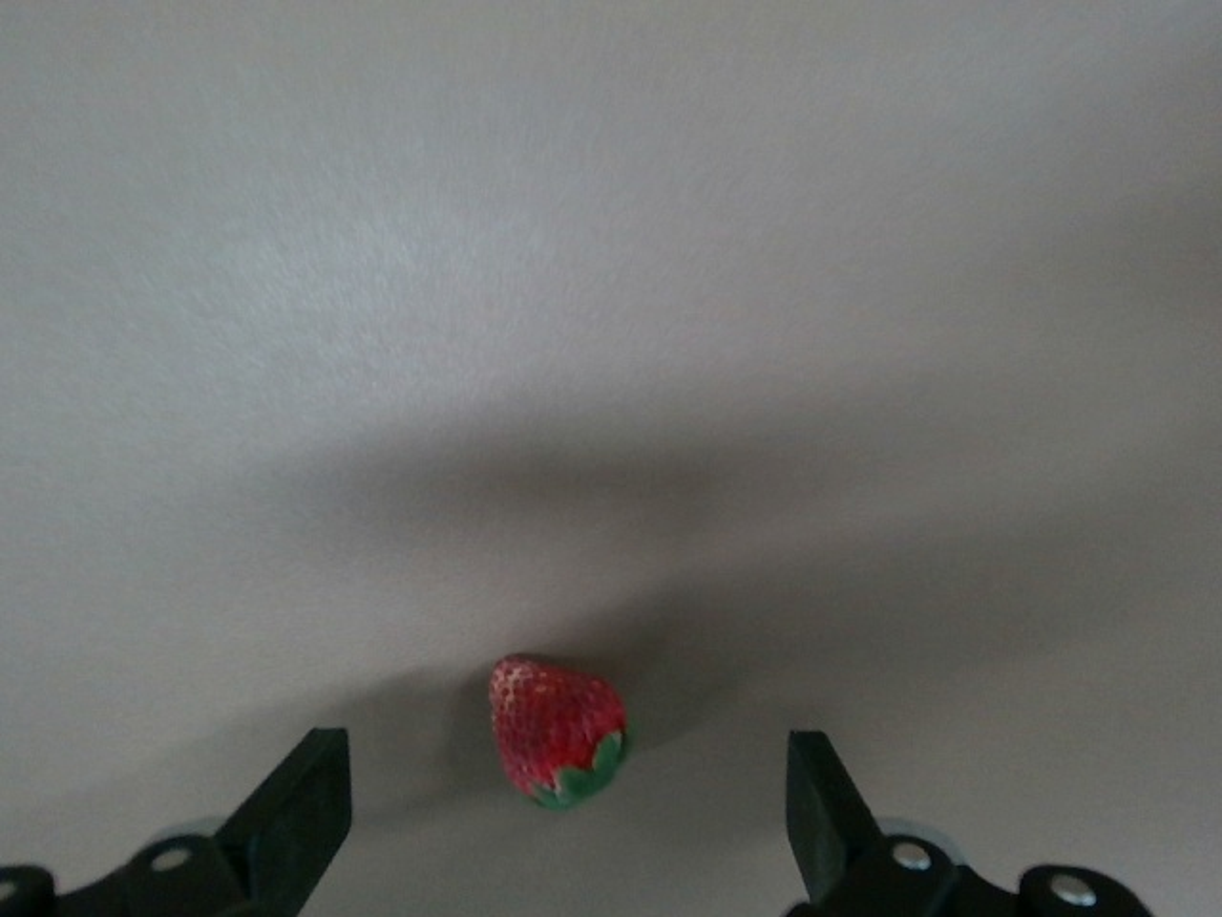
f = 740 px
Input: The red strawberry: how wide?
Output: 3.1 cm
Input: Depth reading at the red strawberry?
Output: 16.4 cm
